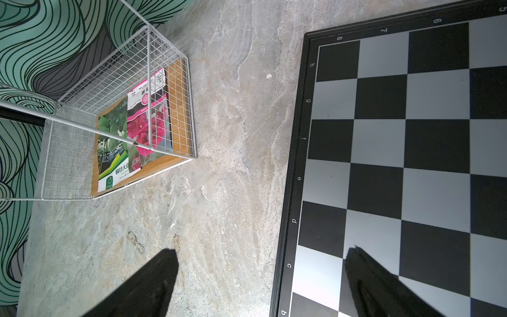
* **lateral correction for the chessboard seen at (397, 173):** right
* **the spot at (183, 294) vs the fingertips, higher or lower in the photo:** lower
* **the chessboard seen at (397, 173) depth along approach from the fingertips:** 0.07 m
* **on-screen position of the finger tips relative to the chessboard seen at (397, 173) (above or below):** below
